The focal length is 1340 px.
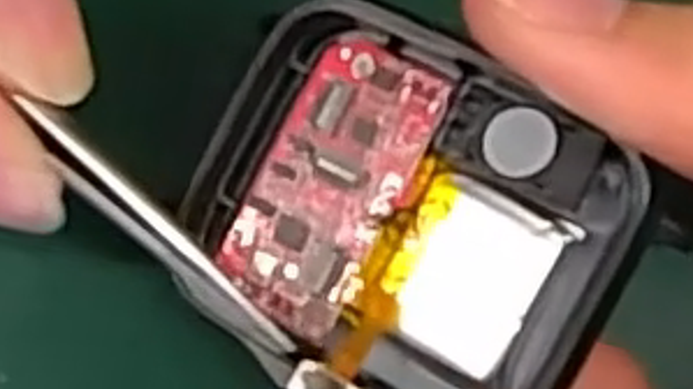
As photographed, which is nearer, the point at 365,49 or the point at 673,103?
the point at 673,103

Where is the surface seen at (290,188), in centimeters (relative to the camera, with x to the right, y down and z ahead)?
(-0.6, -0.1, 14.0)

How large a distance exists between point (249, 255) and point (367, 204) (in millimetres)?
13

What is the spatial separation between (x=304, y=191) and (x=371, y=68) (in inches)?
0.57

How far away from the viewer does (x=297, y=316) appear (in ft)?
0.451

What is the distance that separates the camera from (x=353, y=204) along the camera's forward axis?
0.138 meters

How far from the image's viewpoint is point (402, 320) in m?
0.135

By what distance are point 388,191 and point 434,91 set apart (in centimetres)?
1.1

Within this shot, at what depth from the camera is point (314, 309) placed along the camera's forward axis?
0.137 m

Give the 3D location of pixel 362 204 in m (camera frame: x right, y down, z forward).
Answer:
(0.002, 0.001, 0.138)

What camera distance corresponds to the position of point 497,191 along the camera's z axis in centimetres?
13.3

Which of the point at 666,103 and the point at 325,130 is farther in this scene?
the point at 325,130

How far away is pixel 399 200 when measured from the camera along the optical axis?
13.6 centimetres

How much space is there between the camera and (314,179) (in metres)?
0.139

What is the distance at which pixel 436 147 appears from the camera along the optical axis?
13.6 centimetres

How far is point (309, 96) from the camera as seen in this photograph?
0.141m

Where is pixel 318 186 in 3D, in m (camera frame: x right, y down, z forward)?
(-0.003, -0.001, 0.139)

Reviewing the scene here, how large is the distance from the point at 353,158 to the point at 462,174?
1.2 cm

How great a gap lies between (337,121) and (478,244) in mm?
20
